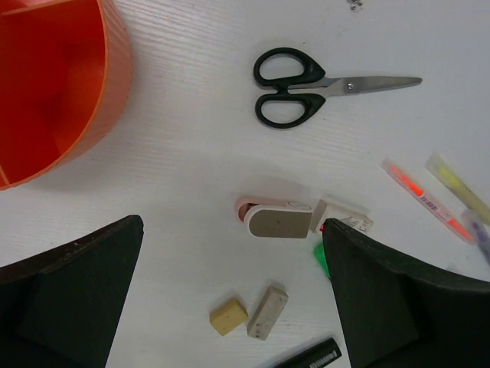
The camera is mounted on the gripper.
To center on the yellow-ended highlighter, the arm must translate right.
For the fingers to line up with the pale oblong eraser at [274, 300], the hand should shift 0.037m to the right.
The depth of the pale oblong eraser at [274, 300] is 0.294m.
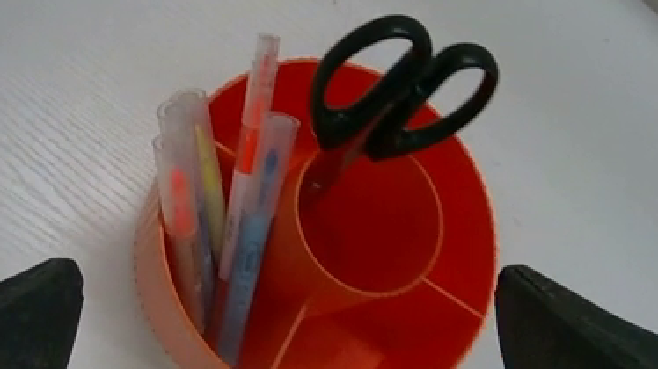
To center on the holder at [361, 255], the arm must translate right.
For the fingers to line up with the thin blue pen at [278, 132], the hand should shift 0.006m to the left.
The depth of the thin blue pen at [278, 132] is 0.242m.
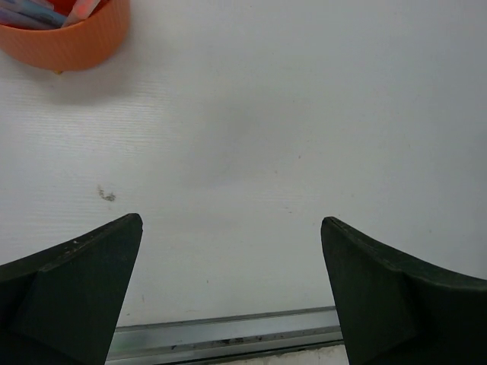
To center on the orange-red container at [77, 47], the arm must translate left.
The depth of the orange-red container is 0.276m.
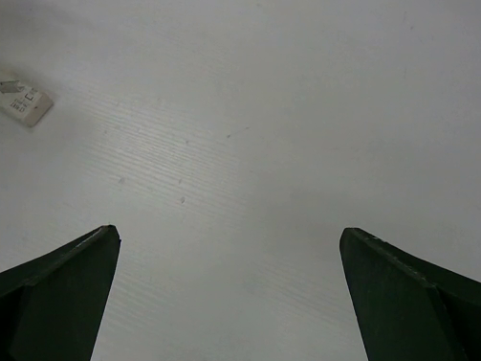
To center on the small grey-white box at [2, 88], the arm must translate left.
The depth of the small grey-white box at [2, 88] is 0.313m.
